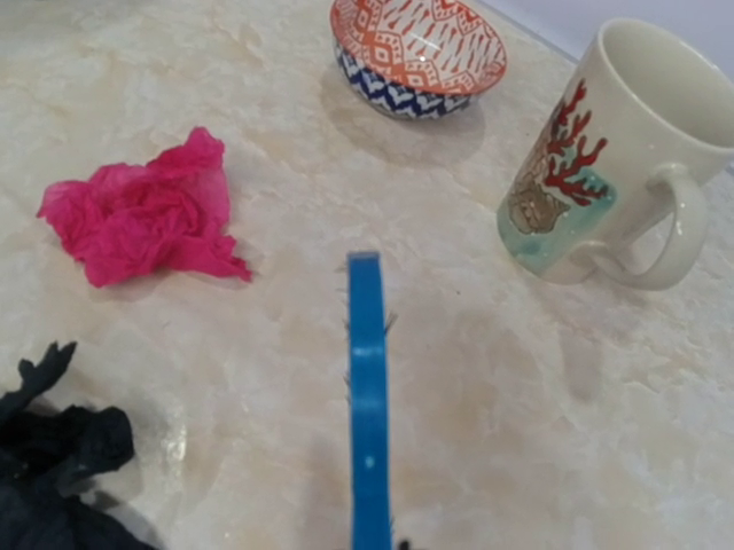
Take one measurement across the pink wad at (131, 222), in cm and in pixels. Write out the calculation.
Real size ≈ 8.9 cm
Edge pixels: (61, 237), (230, 202)
Apparent size = √((230 − 61)² + (237 − 202)²) = 173 px
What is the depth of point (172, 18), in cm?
39.1
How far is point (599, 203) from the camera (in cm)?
28.0
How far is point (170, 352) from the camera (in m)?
0.270
